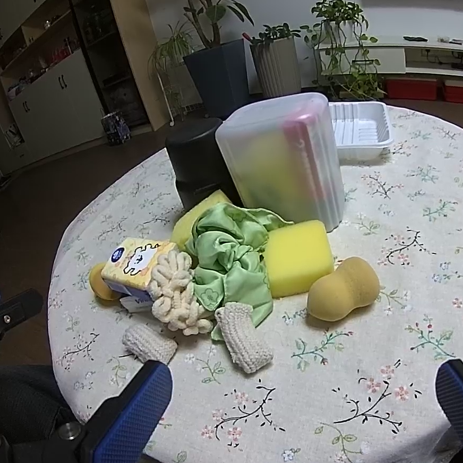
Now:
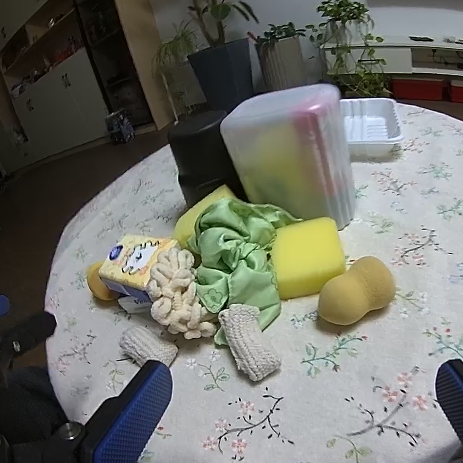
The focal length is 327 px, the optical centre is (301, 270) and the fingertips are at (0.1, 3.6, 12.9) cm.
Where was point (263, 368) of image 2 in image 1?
[256, 362]
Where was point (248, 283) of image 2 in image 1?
[242, 283]
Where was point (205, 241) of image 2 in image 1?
[202, 244]
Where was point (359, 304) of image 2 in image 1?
[346, 302]
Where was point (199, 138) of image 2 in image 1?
[195, 145]
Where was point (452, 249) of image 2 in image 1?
[436, 249]
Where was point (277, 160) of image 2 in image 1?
[269, 166]
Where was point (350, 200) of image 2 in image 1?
[339, 204]
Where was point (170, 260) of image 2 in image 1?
[169, 262]
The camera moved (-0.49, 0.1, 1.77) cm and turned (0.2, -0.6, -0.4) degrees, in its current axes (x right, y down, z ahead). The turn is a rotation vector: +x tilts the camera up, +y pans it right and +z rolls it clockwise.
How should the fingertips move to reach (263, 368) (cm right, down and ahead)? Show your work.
In image 1: (256, 362)
Lens distortion: small
Without the rotation = (256, 362) rotated by (-0.2, 0.6, 0.4) degrees = (259, 363)
Parallax in y = 363 - 368 = -5 px, too small to triangulate
Depth by eye ~ 20.6 cm
Right of the camera ~ -2.5 cm
Down from the camera ~ 6.4 cm
From the fingertips = (right, down, depth) - fingertips = (-2.5, 6.4, 20.6) - (0.1, 3.6, 12.9) = (-2.6, 2.8, 7.7) cm
Between the fingers? no
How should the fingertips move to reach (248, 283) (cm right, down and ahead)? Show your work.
In image 1: (242, 283)
Lens distortion: small
Without the rotation = (242, 283) rotated by (-0.2, 0.6, 0.4) degrees = (245, 284)
Parallax in x = 245 - 248 = -3 px, too small to triangulate
Depth by eye ~ 23.1 cm
Right of the camera = (x - centre x) * depth / focal length = (248 - 301) * 23.1 / 327 = -3.7 cm
Down from the camera = (y - centre y) * depth / focal length = (283 - 270) * 23.1 / 327 = 0.9 cm
From the fingertips = (right, down, depth) - fingertips = (-3.7, 0.9, 23.1) - (0.1, 3.6, 12.9) = (-3.8, -2.7, 10.2) cm
Between the fingers? no
